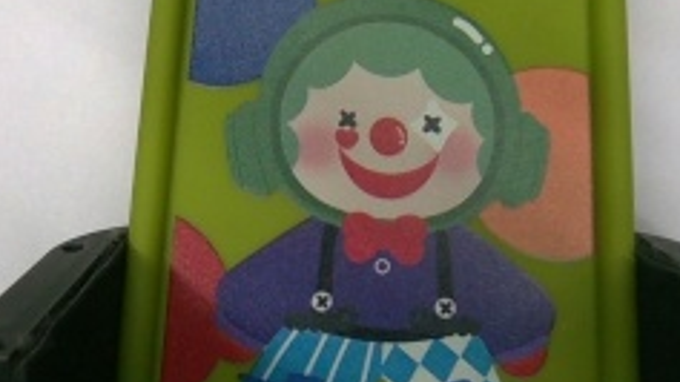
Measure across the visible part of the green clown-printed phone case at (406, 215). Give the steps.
Physical size ≈ 6.5 cm
Edge pixels: (133, 215), (629, 215)
Size in the image = 629 − 133 = 496 px
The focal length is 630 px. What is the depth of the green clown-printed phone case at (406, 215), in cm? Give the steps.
Depth = focal length × physical size / size in the image = 630 × 6.5 / 496 = 8.3 cm
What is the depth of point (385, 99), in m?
0.085
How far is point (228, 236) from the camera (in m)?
0.082
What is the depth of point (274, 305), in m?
0.081
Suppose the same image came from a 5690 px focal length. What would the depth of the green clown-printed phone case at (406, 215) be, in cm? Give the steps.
Depth = focal length × physical size / size in the image = 5690 × 6.5 / 496 = 74.6 cm
